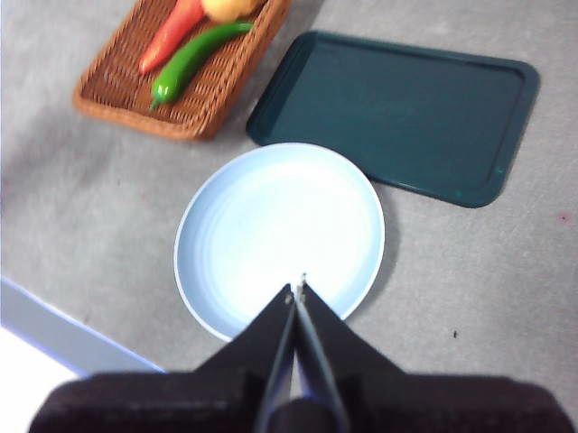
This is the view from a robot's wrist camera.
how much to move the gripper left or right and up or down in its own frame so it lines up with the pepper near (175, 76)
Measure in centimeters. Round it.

Go 14 cm left and 5 cm up.

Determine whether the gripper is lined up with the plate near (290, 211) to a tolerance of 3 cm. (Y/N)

N

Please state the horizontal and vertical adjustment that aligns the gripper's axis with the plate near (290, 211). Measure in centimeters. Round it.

It's 1 cm left and 7 cm down in the gripper's frame.

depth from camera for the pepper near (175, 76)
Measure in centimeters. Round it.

About 47 cm from the camera.

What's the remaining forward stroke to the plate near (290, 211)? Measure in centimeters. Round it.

The plate near (290, 211) is 28 cm ahead.

